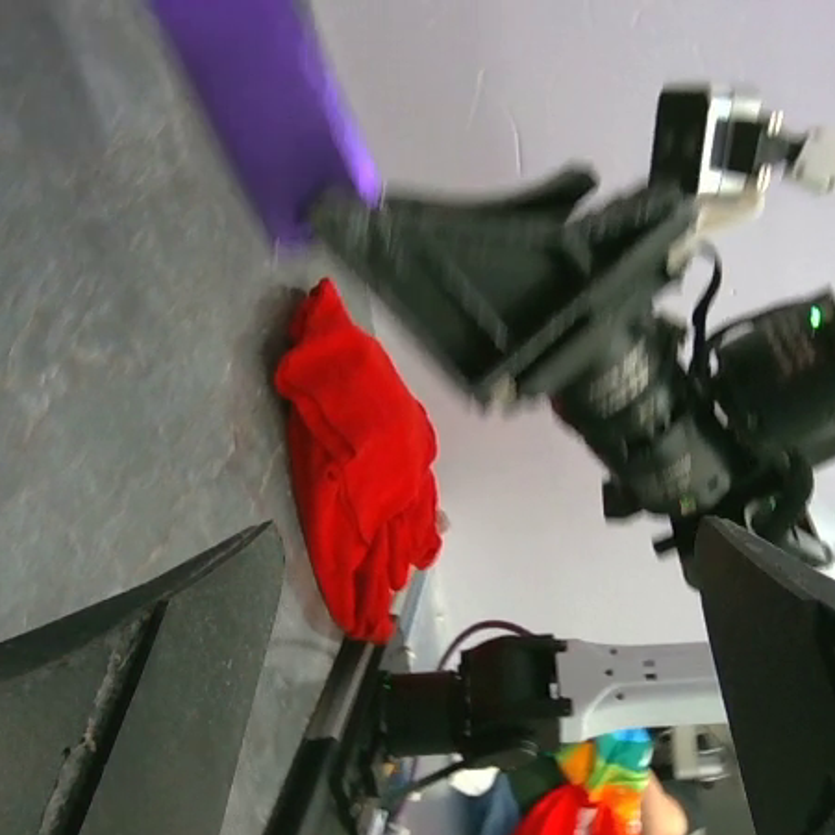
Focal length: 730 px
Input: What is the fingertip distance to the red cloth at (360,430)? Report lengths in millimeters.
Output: 332
